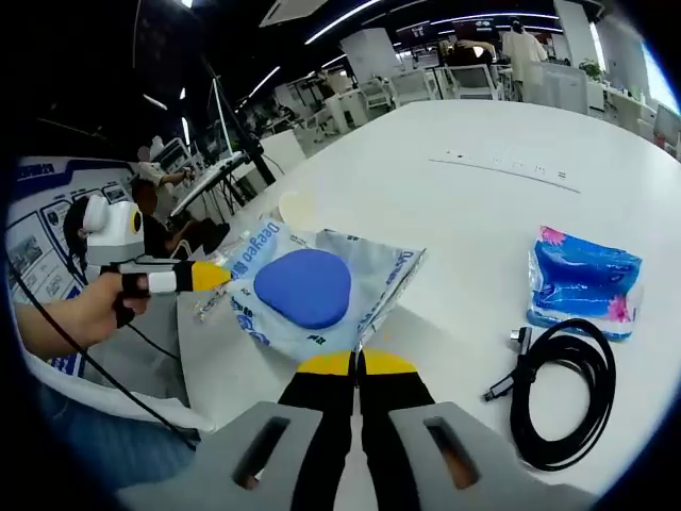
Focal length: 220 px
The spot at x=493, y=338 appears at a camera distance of 5.7 in.
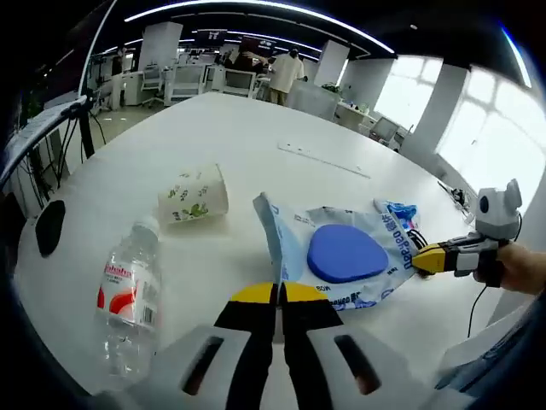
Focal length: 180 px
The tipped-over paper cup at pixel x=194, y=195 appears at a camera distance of 7.1 in.
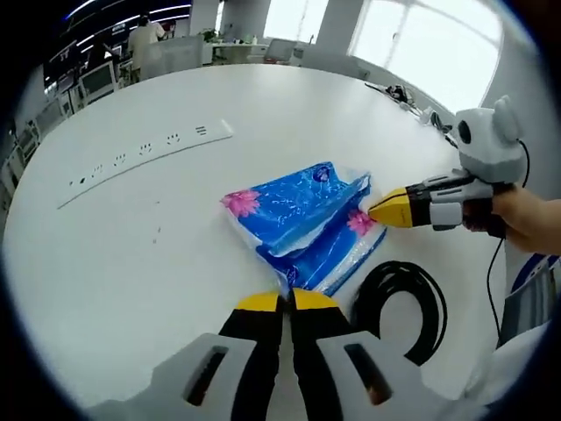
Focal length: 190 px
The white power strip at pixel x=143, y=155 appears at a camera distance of 6.9 in.
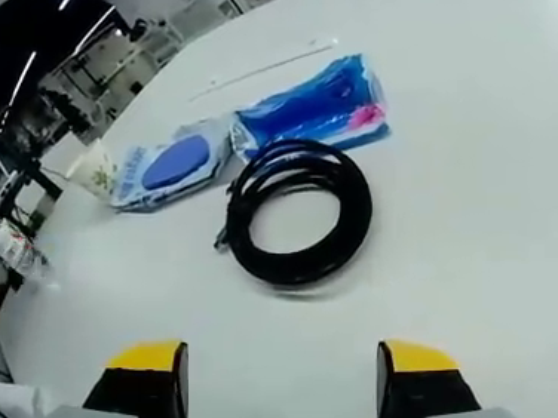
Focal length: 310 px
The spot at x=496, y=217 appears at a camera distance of 5.5 in.
